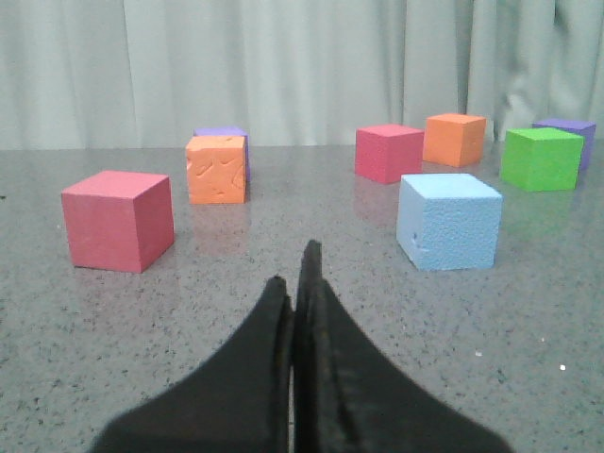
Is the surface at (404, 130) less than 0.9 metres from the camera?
yes
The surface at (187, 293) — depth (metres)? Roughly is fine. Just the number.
0.33
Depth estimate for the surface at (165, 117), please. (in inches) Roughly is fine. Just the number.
30
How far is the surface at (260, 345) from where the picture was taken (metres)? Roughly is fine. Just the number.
0.08
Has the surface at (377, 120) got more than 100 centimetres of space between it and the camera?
no
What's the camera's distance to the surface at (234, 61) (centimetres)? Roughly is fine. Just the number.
75
